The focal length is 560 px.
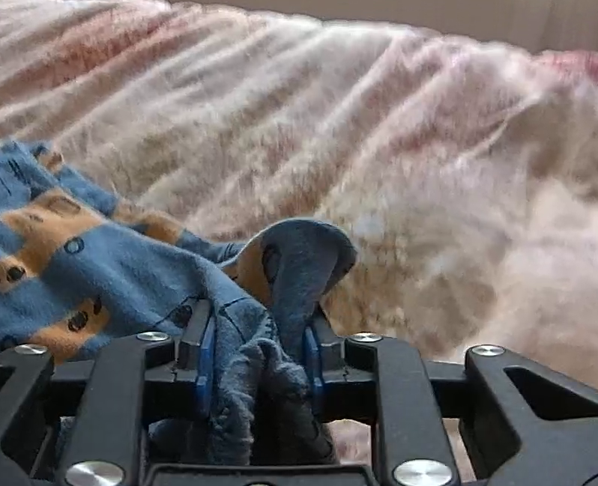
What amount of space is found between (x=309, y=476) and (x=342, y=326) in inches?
6.42

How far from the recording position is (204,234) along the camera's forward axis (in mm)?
252

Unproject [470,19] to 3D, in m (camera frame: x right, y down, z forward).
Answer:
(0.488, -0.607, 1.426)

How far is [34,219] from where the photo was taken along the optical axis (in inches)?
7.26

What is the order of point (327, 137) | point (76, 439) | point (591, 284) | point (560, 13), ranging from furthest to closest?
point (560, 13)
point (327, 137)
point (591, 284)
point (76, 439)

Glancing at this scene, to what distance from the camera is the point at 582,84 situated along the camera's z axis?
1.141ft

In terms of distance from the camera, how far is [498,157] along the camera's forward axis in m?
0.304

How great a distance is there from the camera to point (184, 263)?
160mm

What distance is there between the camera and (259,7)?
4.953 feet

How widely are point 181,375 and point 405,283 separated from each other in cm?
15.5

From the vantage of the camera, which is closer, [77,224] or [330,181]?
[77,224]

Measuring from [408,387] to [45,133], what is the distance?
0.939 ft

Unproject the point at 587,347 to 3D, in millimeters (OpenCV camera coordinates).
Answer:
(117, 45, 205)

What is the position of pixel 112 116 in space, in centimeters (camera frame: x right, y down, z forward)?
(-11.0, -7.4, 31.5)

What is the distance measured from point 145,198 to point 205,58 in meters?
0.139

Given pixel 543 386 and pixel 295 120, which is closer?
pixel 543 386

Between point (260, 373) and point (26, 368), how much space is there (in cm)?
4.9

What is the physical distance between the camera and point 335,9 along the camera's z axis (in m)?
1.483

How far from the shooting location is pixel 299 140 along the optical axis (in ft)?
1.003

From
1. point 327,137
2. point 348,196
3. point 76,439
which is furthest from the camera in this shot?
point 327,137

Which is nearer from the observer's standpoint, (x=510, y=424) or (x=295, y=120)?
(x=510, y=424)

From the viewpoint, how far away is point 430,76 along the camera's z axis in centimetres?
35.7
